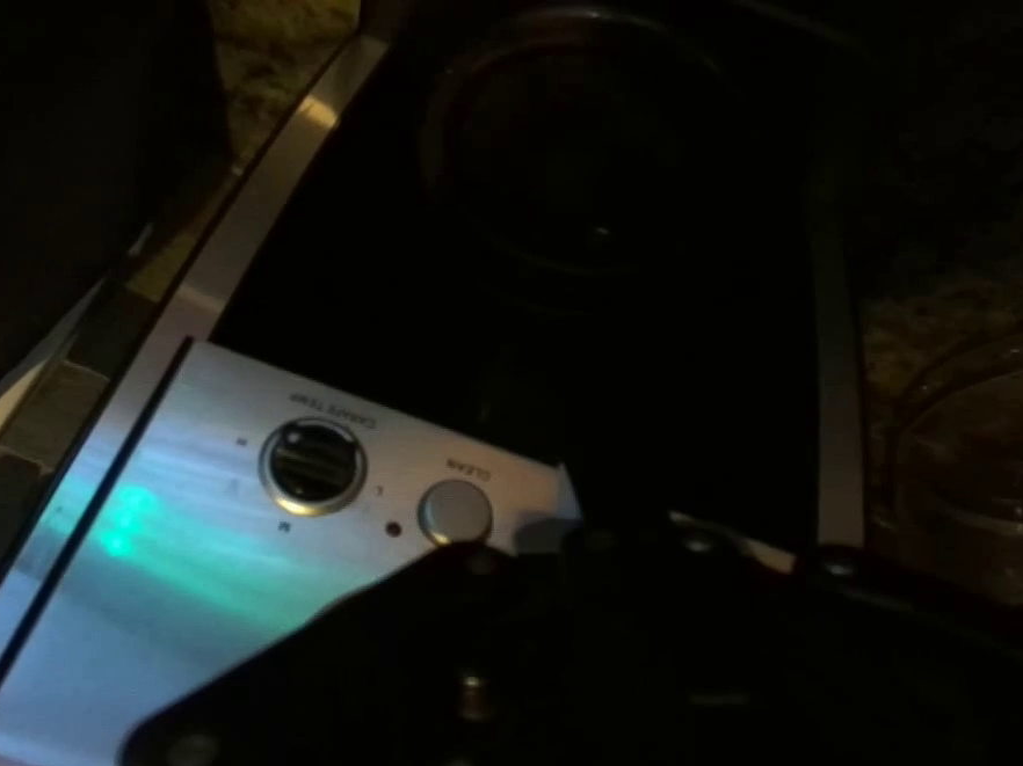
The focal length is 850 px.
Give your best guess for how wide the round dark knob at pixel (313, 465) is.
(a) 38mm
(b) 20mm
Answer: (b)
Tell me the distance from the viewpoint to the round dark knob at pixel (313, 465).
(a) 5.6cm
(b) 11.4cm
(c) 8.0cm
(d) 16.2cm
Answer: (d)
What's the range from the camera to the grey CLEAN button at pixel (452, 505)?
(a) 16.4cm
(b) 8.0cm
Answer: (a)
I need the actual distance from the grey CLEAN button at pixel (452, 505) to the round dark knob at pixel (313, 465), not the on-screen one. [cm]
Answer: 2.8cm.
